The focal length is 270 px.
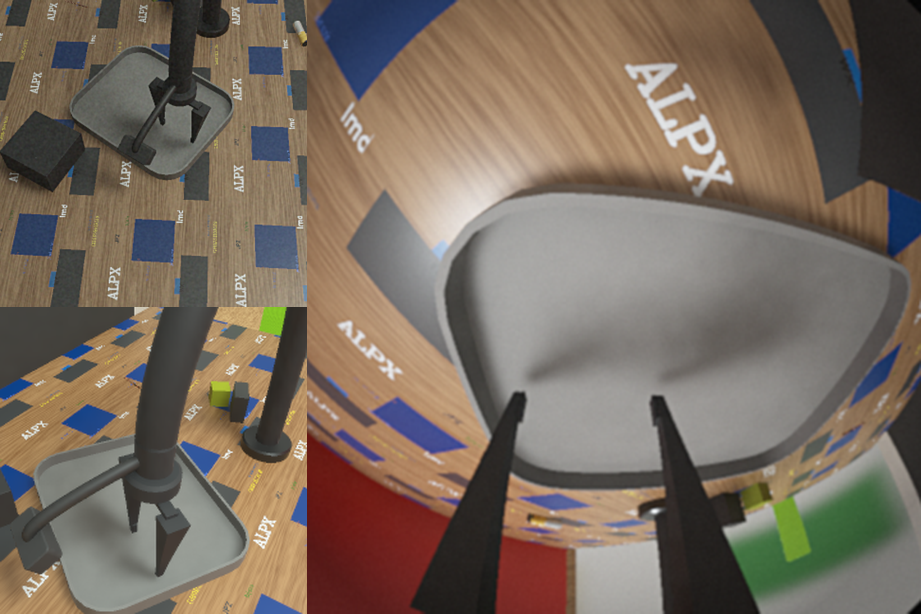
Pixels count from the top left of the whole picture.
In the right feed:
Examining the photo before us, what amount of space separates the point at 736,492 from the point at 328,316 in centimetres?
56.5

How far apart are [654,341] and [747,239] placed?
0.218ft

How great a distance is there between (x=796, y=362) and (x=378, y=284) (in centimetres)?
26.5

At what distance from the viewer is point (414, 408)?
0.550 ft

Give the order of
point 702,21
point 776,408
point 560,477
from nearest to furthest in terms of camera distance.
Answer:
point 702,21
point 776,408
point 560,477

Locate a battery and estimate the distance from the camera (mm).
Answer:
(544, 520), 347 mm

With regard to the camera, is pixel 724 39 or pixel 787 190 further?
pixel 787 190

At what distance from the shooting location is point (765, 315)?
0.13m

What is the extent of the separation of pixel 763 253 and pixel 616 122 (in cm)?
8.4

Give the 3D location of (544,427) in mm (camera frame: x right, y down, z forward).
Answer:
(-48, 86, 175)

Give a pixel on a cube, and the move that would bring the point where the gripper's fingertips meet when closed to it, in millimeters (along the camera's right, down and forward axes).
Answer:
[756, 496], offset (252, 256, 183)

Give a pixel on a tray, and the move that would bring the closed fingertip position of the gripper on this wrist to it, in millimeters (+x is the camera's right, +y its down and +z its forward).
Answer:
(659, 326), offset (36, -40, -11)

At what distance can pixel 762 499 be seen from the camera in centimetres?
31.3

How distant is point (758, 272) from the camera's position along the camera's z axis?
0.382 ft

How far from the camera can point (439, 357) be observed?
0.14 m

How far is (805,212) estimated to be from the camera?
0.10 m

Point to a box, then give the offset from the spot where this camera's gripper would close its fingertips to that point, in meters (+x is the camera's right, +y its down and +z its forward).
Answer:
(730, 509), offset (0.198, 0.260, 0.171)

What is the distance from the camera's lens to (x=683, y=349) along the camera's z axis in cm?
14.0

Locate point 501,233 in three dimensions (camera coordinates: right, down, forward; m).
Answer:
(-0.044, -0.029, 0.098)

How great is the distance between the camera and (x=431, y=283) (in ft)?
0.36

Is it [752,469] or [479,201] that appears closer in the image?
[479,201]
